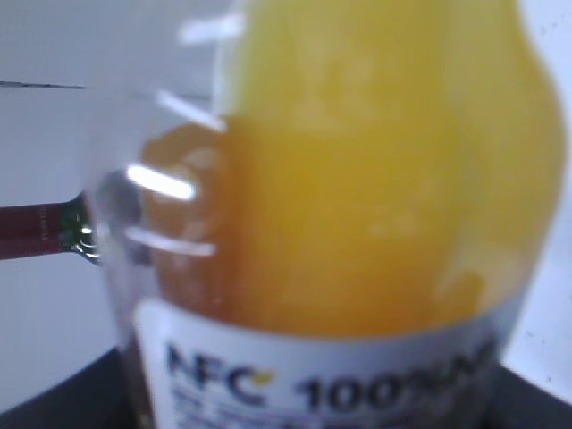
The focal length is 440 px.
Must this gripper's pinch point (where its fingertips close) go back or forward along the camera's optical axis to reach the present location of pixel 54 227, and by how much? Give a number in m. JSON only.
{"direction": "forward", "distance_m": 0.129}

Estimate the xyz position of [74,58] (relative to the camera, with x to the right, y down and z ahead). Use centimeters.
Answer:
(-18.4, -12.3, 38.7)

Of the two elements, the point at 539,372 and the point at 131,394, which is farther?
the point at 539,372

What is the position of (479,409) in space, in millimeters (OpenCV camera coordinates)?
(29, 31, 66)

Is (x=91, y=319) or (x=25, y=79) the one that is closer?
(x=25, y=79)

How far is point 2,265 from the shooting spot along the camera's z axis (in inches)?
15.73

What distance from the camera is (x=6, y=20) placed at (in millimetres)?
356

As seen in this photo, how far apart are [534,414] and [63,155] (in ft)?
1.366

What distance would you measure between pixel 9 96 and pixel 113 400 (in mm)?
384

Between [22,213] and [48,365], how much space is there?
0.880ft

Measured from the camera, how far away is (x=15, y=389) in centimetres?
43.0

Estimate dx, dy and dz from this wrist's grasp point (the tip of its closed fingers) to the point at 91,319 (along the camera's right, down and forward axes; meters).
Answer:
(-0.200, 0.090, 0.331)

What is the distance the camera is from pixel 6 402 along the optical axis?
0.429m

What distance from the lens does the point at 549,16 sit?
16.7 centimetres

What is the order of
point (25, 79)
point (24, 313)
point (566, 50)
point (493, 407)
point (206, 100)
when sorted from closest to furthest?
point (493, 407)
point (566, 50)
point (206, 100)
point (25, 79)
point (24, 313)

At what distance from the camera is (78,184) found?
412 millimetres

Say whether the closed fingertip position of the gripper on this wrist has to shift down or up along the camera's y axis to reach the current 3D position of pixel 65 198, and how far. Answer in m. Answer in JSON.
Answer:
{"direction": "up", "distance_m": 0.033}

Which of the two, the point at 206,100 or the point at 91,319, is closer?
the point at 206,100

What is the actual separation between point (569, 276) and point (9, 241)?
0.261 meters

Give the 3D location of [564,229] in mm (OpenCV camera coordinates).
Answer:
(104, 11, 166)

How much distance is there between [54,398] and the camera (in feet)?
0.225

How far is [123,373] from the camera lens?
7.7cm

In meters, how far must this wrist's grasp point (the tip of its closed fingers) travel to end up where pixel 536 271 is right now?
0.113

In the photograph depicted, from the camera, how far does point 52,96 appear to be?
38.5 centimetres

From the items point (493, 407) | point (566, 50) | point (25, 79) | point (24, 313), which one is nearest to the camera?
point (493, 407)

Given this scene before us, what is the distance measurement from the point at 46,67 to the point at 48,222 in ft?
0.643
